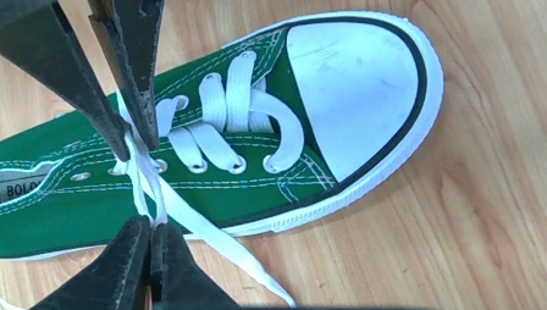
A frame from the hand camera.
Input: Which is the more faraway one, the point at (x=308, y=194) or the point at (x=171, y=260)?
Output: point at (x=308, y=194)
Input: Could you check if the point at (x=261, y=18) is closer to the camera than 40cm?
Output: yes
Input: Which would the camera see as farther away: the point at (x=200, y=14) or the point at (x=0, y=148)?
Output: point at (x=200, y=14)
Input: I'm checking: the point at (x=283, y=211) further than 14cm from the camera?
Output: yes
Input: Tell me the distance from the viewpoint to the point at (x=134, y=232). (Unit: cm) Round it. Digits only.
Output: 13
